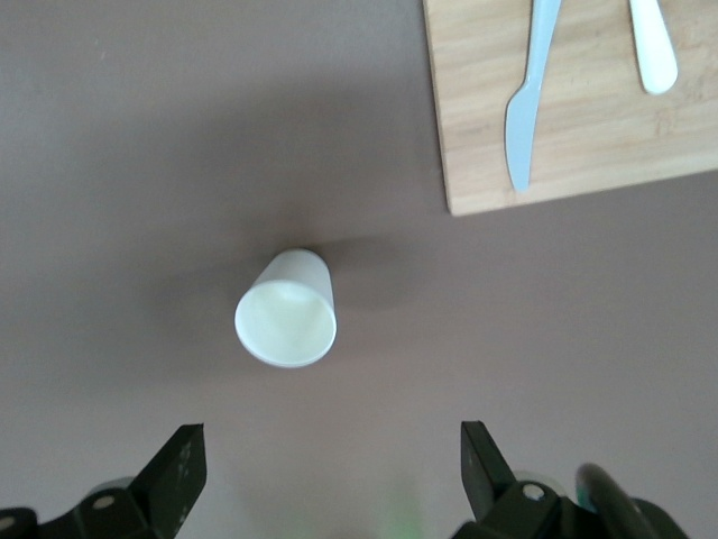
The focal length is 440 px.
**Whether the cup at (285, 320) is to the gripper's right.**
no

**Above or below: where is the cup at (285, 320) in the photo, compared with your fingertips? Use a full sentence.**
The cup at (285, 320) appears above the fingertips in the photo.

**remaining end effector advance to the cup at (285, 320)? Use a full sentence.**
The gripper's remaining advance to be level with the cup at (285, 320) is 8.7in.

